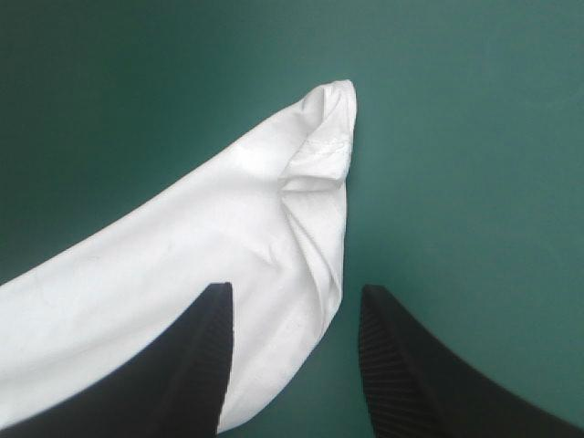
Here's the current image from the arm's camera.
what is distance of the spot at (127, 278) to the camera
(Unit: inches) Roughly 10.9 inches from the viewpoint.
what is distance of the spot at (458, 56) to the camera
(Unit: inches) Roughly 10.2 inches from the viewpoint.
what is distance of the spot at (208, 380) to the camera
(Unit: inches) Roughly 3.7 inches from the viewpoint.
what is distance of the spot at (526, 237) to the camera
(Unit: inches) Roughly 9.7 inches from the viewpoint.
